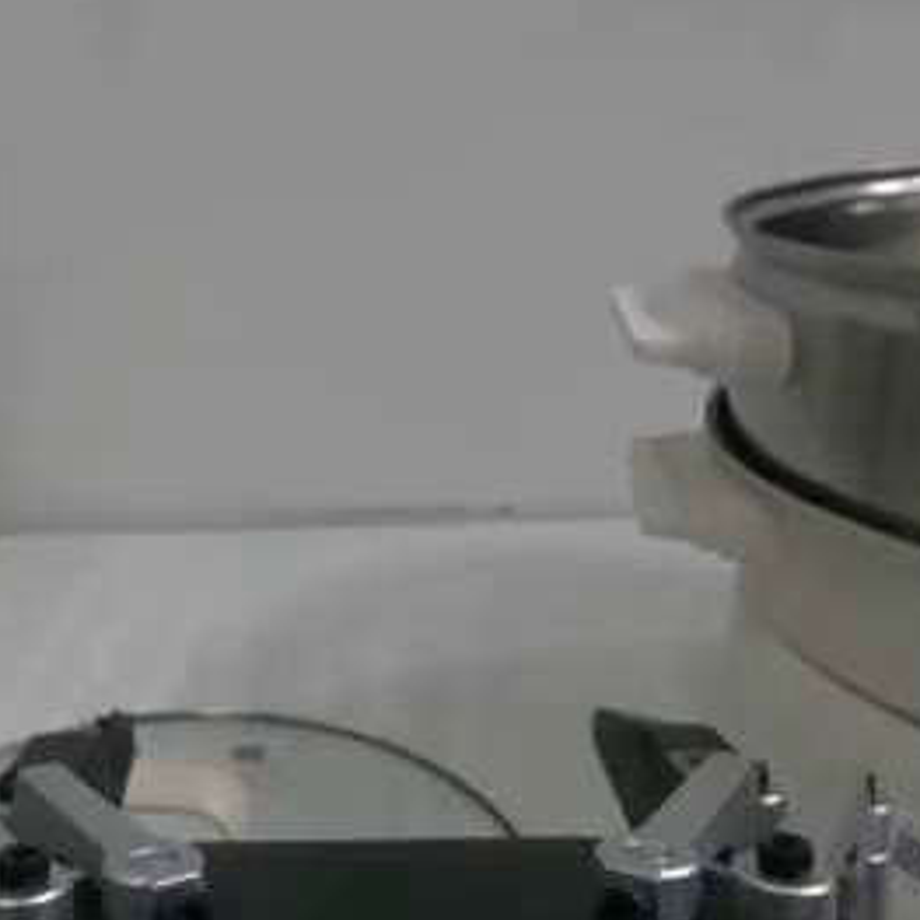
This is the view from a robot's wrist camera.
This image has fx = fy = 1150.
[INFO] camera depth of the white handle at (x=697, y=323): 34.8 cm
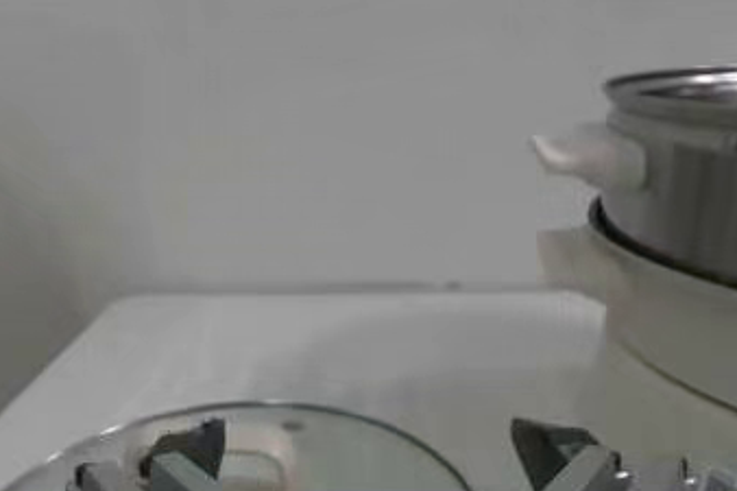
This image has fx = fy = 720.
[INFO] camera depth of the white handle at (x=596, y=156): 33.7 cm
